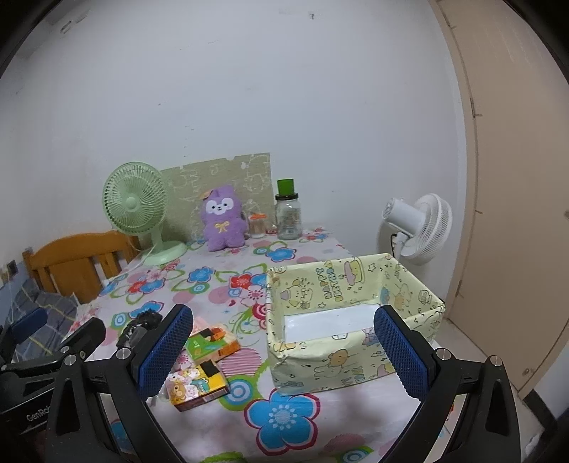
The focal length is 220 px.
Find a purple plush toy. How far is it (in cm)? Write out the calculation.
Location: (226, 227)
Opposite edges: (202, 220), (241, 214)
Apparent span = sqrt((241 - 202)^2 + (220 - 214)^2) = 39 px
Real span ≈ 12.8 cm
Distance from the camera = focal length * real span / apparent span = 220 * 12.8 / 39 = 72.2 cm
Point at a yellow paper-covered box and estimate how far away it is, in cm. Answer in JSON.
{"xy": [330, 362], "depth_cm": 17.9}
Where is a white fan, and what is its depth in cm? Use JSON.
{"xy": [423, 224], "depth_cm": 68.8}
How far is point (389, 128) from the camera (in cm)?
75.0
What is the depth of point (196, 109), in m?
0.629
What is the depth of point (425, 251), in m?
0.654
